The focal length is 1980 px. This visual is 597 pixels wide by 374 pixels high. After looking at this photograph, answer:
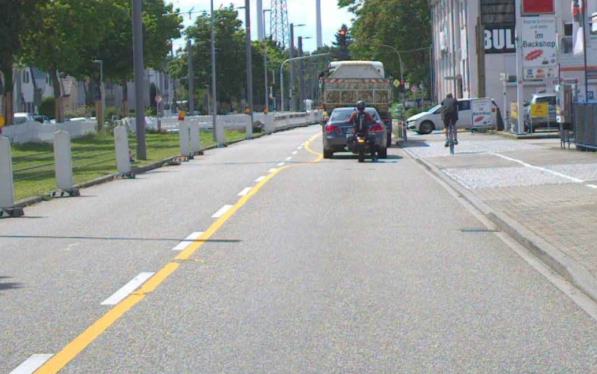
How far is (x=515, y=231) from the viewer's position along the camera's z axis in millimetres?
23678

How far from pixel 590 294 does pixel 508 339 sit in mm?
3360

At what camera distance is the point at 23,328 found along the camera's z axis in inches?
530

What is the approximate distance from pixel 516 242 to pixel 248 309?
24.7ft

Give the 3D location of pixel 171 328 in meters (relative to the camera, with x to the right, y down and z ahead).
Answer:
(-0.84, 0.93, 13.24)

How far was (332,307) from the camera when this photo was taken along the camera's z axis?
14616 millimetres

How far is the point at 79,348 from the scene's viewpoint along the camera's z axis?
12.1m

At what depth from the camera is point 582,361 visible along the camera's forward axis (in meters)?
11.4

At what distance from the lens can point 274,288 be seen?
16.2m

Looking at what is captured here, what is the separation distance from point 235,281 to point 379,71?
59082 mm

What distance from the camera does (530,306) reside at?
14737 mm

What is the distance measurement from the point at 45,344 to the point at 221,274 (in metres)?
5.09

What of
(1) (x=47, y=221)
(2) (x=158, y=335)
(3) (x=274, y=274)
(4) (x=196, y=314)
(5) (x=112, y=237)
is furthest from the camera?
(1) (x=47, y=221)

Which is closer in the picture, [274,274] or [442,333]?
[442,333]

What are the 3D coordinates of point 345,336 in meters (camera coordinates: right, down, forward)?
(0.30, 0.95, 12.74)

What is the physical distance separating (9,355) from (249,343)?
151 centimetres

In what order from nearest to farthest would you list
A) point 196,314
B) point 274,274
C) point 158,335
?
point 158,335
point 196,314
point 274,274

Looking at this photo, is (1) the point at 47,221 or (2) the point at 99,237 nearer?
(2) the point at 99,237

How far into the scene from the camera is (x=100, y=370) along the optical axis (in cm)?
1123

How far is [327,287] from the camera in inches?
639

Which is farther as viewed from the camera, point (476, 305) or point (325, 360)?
point (476, 305)

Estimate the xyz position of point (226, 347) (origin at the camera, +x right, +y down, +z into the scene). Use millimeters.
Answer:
(-437, 971, 12127)

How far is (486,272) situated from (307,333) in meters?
5.19
